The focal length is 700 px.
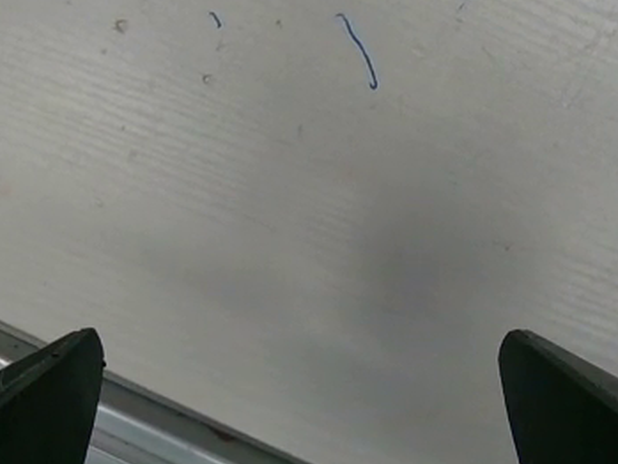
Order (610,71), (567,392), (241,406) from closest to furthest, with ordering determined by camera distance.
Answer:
(567,392), (610,71), (241,406)

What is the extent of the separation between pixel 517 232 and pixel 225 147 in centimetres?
9.3

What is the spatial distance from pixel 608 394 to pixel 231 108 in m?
0.14

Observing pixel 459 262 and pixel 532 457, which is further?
pixel 459 262

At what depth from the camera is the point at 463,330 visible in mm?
218

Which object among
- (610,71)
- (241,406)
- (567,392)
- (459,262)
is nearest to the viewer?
(567,392)

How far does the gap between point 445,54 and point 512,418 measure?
107 millimetres

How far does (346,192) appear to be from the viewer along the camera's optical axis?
0.22 metres

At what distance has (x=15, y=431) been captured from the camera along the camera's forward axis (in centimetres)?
10.3

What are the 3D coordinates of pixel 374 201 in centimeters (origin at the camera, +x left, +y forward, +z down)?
(-2.0, 21.4, -0.9)

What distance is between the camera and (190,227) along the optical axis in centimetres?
22.8

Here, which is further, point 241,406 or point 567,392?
point 241,406

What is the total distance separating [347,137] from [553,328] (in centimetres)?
8.6

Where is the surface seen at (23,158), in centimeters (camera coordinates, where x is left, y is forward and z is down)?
(9.6, 23.4, -2.5)

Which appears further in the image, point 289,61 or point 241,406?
point 241,406

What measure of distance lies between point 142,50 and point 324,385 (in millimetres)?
122

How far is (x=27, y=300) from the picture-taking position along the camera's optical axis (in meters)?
0.25

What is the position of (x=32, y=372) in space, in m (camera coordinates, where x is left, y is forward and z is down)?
(0.046, 0.114, 0.023)

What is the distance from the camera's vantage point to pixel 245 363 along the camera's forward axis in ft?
0.77

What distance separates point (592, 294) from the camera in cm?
20.8

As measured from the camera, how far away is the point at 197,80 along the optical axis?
0.22 meters

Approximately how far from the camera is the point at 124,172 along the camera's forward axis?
0.23 m
